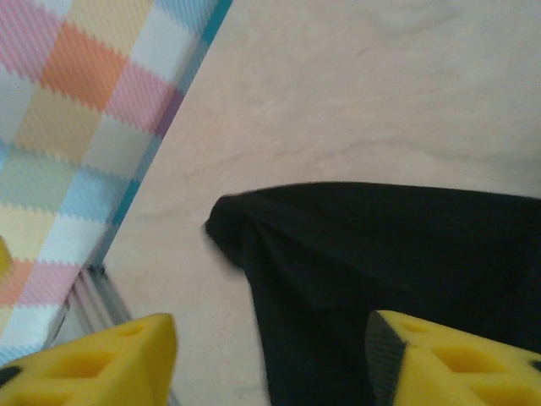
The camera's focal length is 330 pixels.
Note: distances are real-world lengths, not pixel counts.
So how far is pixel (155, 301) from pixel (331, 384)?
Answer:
27.4 cm
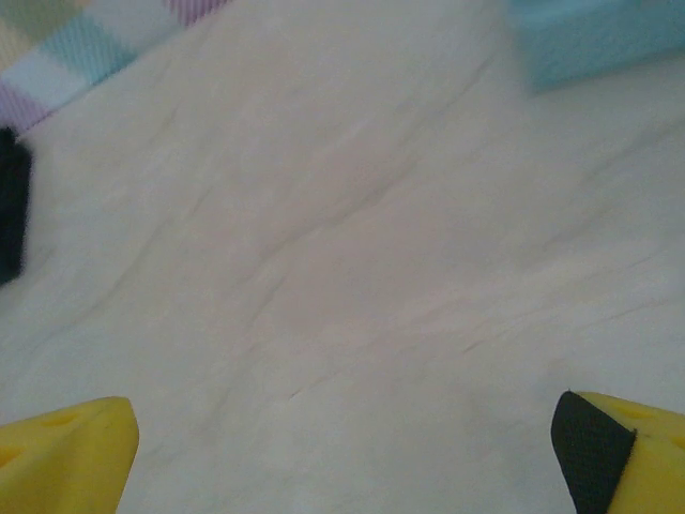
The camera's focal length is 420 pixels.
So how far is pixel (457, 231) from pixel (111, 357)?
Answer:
35.8 cm
